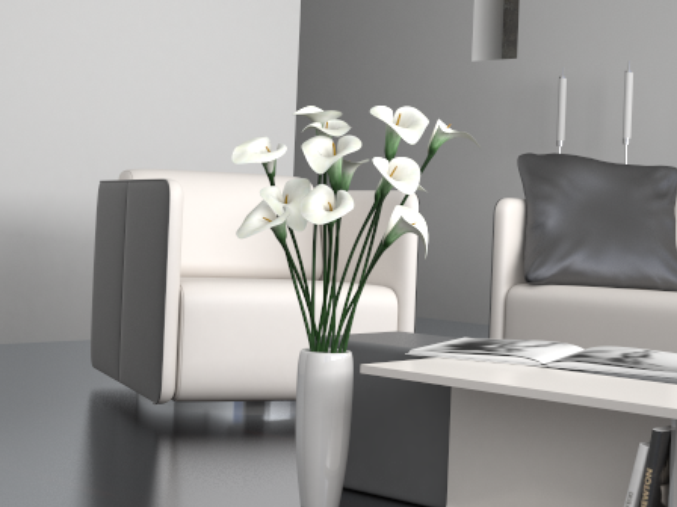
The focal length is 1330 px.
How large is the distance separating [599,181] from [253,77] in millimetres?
2298

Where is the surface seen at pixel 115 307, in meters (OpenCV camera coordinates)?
(-0.68, 0.16, 4.04)

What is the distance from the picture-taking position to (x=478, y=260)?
7514 millimetres

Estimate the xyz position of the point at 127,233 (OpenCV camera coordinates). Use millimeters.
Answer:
(-626, -62, 3932)

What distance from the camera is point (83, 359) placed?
16.3 feet

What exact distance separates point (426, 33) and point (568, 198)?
3520 millimetres

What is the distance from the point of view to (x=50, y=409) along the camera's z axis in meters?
3.74

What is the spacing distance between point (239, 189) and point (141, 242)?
0.61 meters

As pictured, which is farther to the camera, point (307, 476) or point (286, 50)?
point (286, 50)

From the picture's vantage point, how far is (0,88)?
208 inches

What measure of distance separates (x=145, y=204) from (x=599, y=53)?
12.7 ft

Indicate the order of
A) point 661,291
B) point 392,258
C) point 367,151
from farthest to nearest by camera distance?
point 367,151
point 661,291
point 392,258

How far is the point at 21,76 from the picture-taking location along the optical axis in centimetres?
536

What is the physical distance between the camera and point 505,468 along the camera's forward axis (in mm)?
2539

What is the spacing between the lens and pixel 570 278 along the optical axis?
14.3 feet

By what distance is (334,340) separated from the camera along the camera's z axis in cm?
267

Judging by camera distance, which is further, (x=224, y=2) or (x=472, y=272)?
(x=472, y=272)

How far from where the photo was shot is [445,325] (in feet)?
24.0

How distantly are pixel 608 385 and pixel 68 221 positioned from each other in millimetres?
3689

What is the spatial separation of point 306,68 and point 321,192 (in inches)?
242

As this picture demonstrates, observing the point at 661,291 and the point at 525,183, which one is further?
the point at 525,183

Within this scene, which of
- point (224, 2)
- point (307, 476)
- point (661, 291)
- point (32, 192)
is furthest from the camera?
point (224, 2)

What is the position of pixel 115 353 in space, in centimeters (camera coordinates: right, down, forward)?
(-68, 30, 403)
